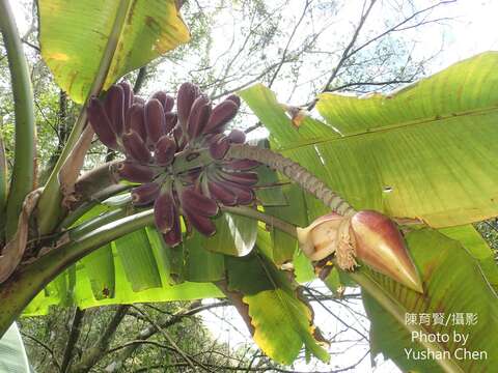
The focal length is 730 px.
Q: Could you tell me whether the purple banana fruit @ <101, 123> would fit into a gap 6 centimeters wide? (Y/N)
A: Y
Q: What's the actual width across the unripe banana @ <154, 121>? Answer in a sentence.
A: For the unripe banana @ <154, 121>, the width is 3 centimeters.
Q: Compute the real length of the purple banana fruit @ <101, 123>. Answer in a sentence.
A: Lengthwise, the purple banana fruit @ <101, 123> comes in at around 10 centimeters.
Q: The banana bunch @ <170, 146> less wide than 18 centimeters? (Y/N)
A: N
Q: Camera distance of the green banana leaf @ <134, 271>? Answer in a sentence.
A: From where the picture was taken, the green banana leaf @ <134, 271> is about 187 centimeters away.
Q: At what distance from the camera does the banana bunch @ <170, 146> appear? Answer in a sentence.
A: The banana bunch @ <170, 146> lies at roughly 126 centimeters from the camera.
Q: Could you estimate how far the purple banana fruit @ <101, 123> is from the camera? Answer in a sentence.
A: In this image, the depth of the purple banana fruit @ <101, 123> is roughly 136 centimeters.
